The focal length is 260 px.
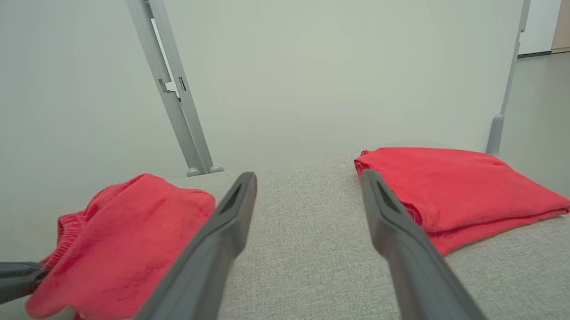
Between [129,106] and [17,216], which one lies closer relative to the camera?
[17,216]

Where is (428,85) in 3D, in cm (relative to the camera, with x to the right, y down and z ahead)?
(42.9, -22.3, 75.1)

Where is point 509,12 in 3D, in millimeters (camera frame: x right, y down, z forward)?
(629, -416, 674)

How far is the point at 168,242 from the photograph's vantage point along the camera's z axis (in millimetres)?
225

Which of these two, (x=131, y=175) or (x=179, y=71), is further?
(x=131, y=175)

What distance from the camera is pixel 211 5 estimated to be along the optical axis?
0.620 metres

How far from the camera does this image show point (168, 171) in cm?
81.2

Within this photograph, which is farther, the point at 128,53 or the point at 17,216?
the point at 128,53

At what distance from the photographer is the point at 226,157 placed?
31.49 inches

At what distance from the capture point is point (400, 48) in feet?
2.289

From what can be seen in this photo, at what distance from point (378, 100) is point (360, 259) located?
23.92 inches

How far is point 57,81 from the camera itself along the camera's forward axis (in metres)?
0.673

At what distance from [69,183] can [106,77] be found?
36.2 centimetres

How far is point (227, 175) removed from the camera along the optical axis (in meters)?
0.467

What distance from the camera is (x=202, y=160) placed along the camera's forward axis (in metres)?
0.798

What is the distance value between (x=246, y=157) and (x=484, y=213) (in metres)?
0.638

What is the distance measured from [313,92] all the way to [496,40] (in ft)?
1.829

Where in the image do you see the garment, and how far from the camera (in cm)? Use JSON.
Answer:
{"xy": [135, 233], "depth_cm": 23.0}
